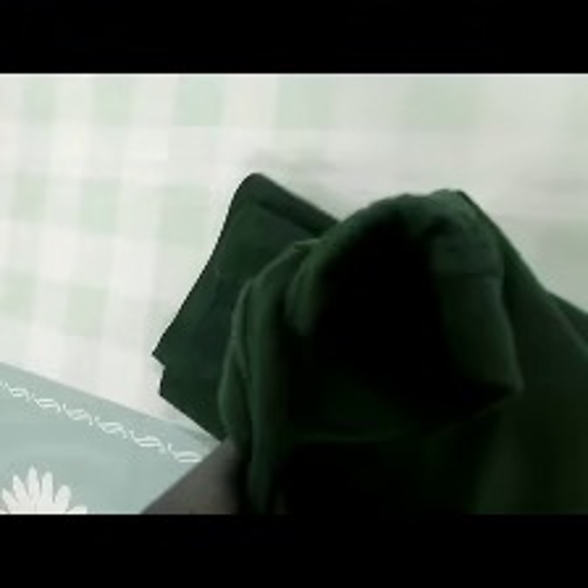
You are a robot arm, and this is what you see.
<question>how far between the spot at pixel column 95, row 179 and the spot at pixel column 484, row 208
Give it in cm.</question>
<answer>28.3 centimeters</answer>
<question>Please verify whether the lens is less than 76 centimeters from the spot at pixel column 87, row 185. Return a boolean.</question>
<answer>true</answer>
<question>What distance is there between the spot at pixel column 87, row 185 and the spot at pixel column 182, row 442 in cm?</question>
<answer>20.7 centimeters</answer>
